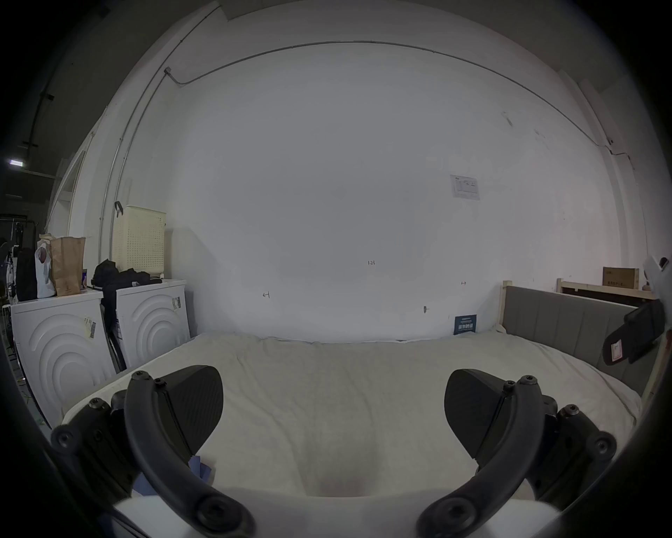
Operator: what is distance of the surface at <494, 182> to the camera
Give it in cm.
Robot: In camera coordinates, the surface at <494, 182> has a depth of 105.9 cm.
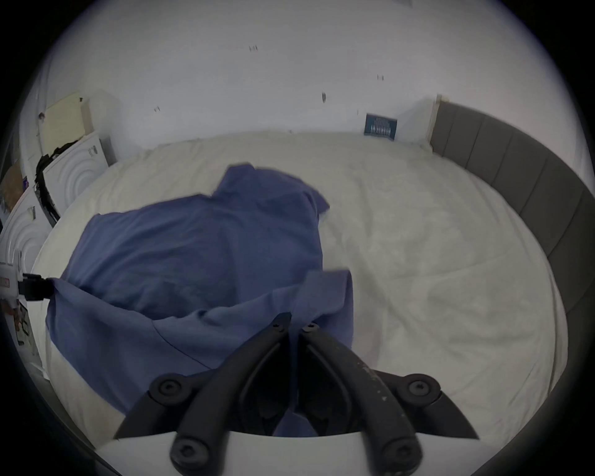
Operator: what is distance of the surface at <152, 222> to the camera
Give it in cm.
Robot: In camera coordinates, the surface at <152, 222> has a depth of 23.0 cm.
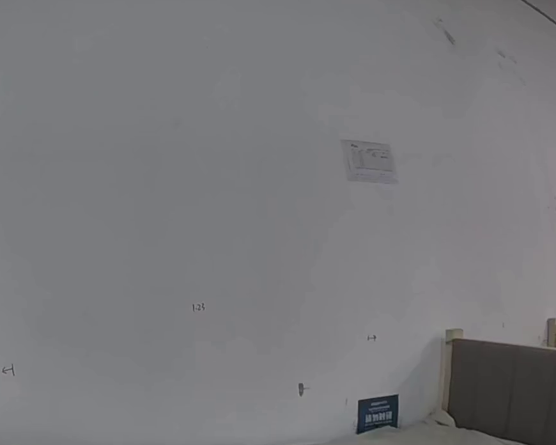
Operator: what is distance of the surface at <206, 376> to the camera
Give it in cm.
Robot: In camera coordinates, the surface at <206, 376> has a depth of 104.3 cm.
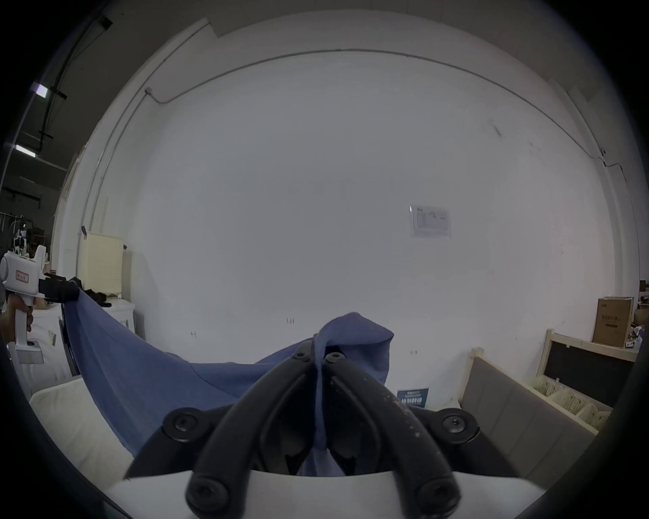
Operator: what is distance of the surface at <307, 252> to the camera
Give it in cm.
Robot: In camera coordinates, the surface at <307, 252> has a depth of 90.3 cm.
